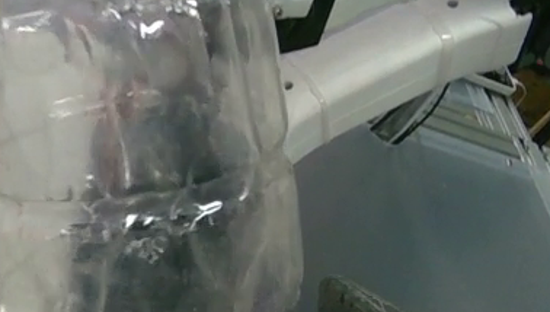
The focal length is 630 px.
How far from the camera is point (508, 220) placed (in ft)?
2.51

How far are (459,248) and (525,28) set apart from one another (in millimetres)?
312

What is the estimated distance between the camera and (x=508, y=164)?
2.826 feet

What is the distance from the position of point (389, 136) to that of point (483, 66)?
32.7 cm

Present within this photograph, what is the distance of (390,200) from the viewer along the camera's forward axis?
69.2cm

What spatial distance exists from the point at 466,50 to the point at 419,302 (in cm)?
26.7

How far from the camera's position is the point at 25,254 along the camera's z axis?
0.09m

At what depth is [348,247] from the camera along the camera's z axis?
61.1 cm

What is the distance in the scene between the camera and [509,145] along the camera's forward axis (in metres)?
0.90

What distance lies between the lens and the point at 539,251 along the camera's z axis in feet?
2.45

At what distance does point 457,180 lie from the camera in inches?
30.78

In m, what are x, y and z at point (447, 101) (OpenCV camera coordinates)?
(0.224, -0.070, 0.911)

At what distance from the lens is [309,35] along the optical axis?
31.5 cm

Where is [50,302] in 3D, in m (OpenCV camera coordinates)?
(-0.034, 0.022, 0.090)

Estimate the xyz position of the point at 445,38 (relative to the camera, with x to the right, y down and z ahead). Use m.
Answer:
(0.100, -0.069, 0.413)
